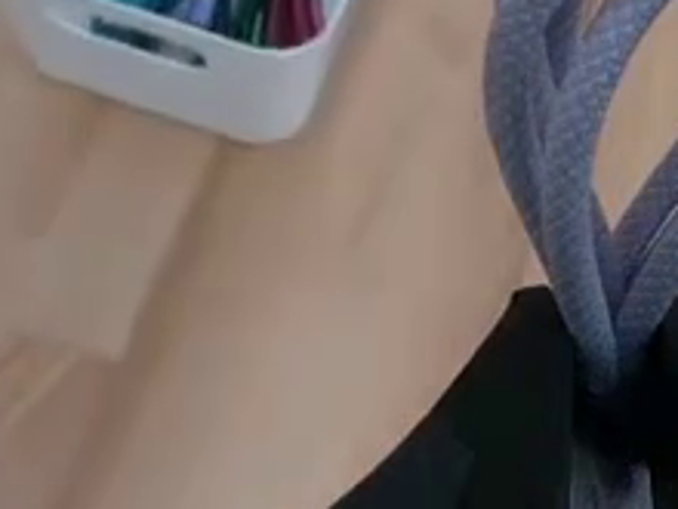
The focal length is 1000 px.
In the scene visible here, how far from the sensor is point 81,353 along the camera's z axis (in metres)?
0.392

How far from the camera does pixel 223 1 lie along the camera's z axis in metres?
0.442

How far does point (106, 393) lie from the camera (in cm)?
38.7

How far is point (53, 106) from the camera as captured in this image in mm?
431

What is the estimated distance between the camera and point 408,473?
0.067m

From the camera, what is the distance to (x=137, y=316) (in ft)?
1.307

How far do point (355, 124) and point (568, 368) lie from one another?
362 mm

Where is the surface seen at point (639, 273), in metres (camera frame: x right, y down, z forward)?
(0.029, 0.002, 0.092)

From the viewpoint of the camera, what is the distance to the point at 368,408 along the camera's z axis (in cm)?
39.1

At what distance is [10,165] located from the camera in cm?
41.9

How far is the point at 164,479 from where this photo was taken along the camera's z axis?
376mm

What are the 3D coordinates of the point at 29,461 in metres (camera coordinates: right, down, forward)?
(-0.103, 0.070, 0.376)

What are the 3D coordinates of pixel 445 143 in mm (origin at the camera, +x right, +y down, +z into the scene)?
(48, -49, 439)

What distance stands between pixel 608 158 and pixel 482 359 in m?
0.378

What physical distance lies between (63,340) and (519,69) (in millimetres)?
331
